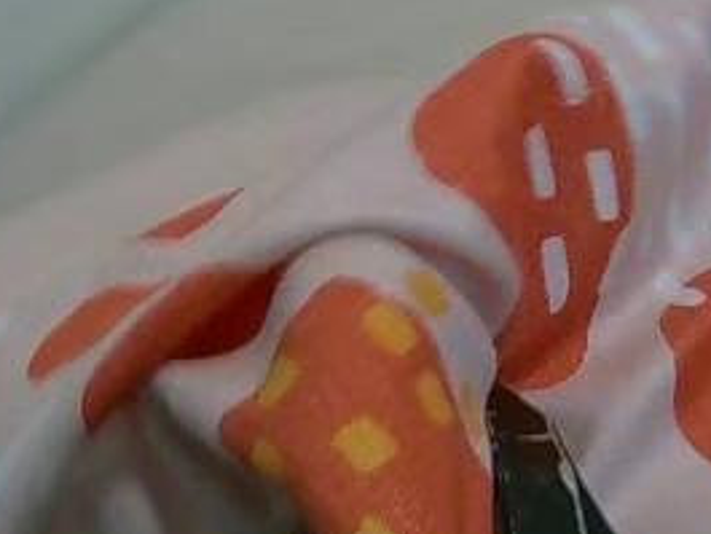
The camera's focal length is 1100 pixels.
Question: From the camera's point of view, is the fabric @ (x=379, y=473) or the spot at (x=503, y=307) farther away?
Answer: The spot at (x=503, y=307).

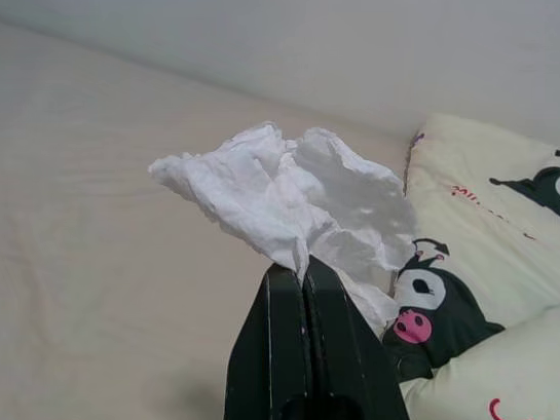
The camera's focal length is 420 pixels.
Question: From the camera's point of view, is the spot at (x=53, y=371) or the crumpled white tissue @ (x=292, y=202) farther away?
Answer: The spot at (x=53, y=371).

